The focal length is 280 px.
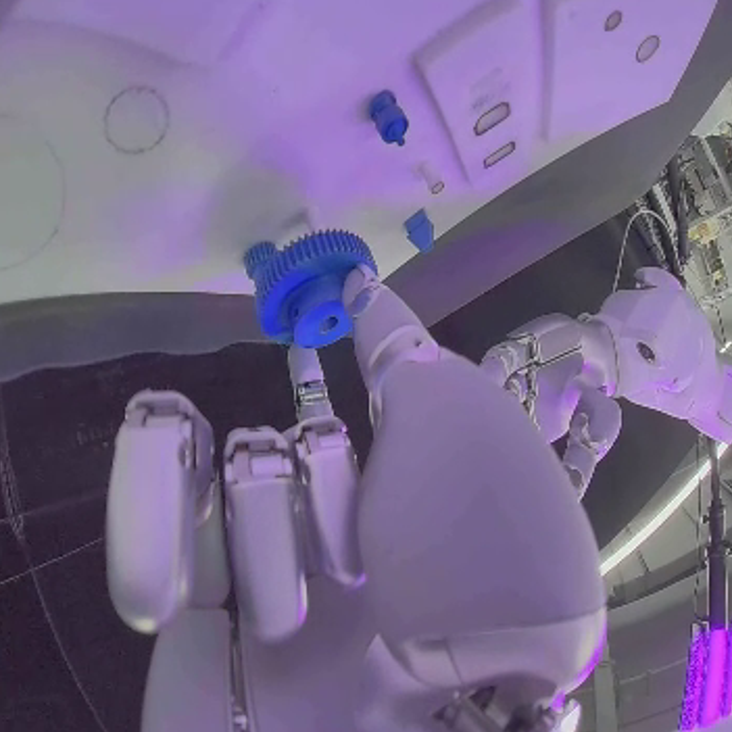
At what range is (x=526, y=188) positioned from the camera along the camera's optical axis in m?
0.23

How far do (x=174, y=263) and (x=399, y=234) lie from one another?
0.578 ft

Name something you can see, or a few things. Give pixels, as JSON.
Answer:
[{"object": "gear", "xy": [311, 286]}]

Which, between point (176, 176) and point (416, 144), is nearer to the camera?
point (176, 176)

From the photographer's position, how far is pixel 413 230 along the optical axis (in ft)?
0.72

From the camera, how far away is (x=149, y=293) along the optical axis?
0.14 meters

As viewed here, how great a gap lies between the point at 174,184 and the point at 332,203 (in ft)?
0.30

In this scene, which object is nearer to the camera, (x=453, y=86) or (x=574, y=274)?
(x=453, y=86)

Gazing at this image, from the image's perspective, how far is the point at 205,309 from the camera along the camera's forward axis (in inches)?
7.39

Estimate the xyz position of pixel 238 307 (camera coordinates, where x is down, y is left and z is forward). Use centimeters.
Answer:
(-3.8, 10.2, 21.3)

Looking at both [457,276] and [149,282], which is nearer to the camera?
[149,282]

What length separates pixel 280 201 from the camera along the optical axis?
0.14 m

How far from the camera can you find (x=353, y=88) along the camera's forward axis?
0.329 feet

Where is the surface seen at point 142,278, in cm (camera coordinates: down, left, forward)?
(-4.1, 12.3, 12.6)

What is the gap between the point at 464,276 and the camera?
0.43 metres

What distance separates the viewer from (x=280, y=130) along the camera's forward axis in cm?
10.4

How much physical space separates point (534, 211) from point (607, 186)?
0.486 feet

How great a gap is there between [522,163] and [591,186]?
0.19 meters
